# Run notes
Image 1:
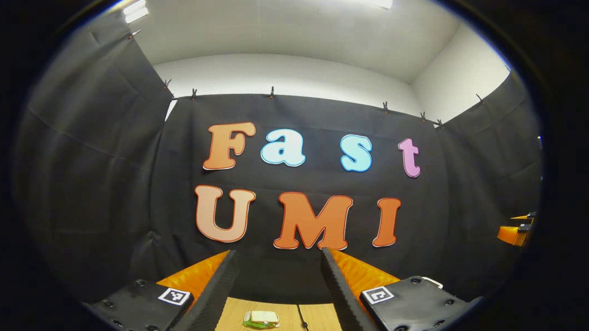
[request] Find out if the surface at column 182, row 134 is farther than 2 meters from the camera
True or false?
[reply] false
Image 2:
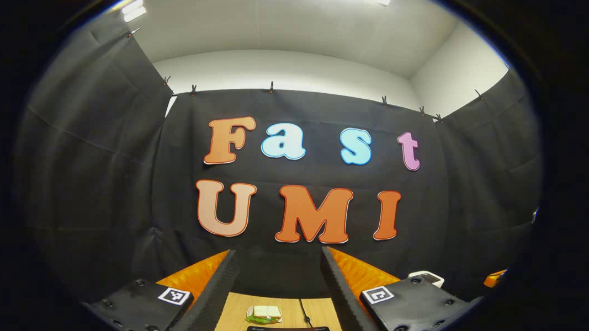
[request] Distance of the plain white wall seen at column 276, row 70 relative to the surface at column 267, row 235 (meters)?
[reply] 2.161 meters
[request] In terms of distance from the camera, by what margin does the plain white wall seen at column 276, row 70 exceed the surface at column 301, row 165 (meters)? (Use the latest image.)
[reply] 1.167 meters
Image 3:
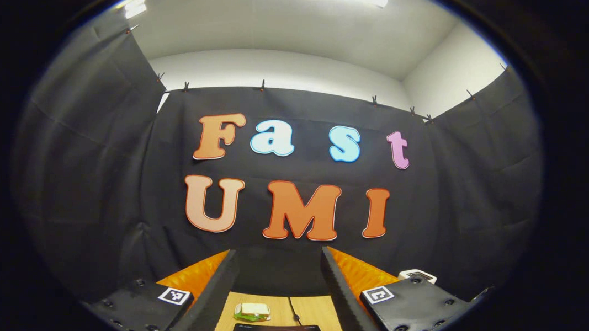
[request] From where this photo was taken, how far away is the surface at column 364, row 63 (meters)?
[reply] 2.227 meters
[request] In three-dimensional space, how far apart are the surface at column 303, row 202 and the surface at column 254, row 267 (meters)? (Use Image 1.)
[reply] 0.429 meters
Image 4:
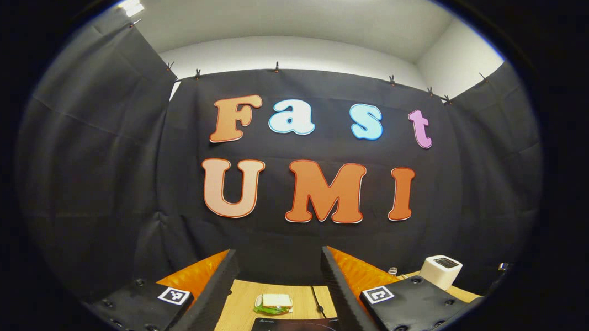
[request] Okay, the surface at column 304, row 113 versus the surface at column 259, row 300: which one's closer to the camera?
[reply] the surface at column 259, row 300
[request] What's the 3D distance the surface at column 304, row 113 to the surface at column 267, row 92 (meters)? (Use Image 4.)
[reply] 0.246 meters
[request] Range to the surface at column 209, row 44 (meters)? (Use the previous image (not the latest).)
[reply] 1.913 meters
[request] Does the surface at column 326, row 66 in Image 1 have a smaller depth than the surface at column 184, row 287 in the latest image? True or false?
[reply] false
